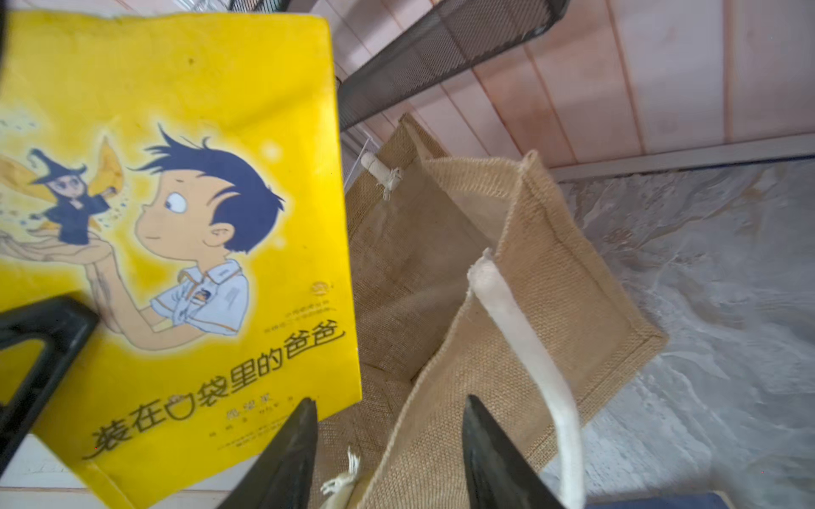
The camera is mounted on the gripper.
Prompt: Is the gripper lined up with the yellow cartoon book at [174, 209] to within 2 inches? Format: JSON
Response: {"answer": false}

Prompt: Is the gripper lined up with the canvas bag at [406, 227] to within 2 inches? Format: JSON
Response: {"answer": true}

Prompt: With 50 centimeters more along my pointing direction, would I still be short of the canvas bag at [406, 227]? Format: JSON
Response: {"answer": false}

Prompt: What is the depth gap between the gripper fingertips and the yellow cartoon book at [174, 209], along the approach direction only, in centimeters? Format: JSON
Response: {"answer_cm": 3.7}

